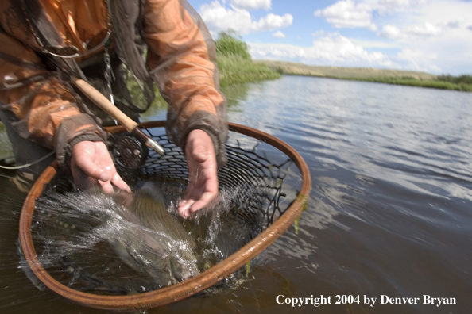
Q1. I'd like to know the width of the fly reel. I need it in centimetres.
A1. Something like 8 centimetres.

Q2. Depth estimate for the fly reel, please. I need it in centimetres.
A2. I'd estimate 80 centimetres.

